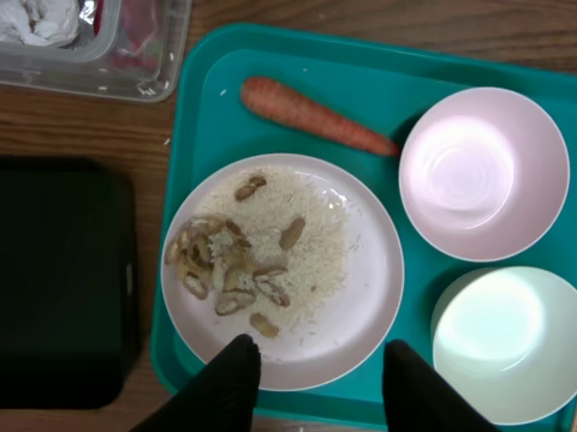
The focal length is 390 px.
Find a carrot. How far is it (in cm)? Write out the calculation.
Pixel: (271, 100)
Endpoints: (241, 86), (391, 155)
Span in pixels = sqrt((391 - 241)^2 + (155 - 86)^2) = 165 px
True span: about 12.1 cm
Distance = focal length * true span / span in pixels = 390 * 12.1 / 165 = 28.6 cm
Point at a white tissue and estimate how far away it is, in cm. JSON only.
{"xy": [23, 22], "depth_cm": 25.9}
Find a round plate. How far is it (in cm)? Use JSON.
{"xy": [316, 352], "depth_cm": 32.2}
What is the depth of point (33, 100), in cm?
30.5
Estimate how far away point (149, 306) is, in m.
0.322
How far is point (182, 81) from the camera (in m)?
0.289
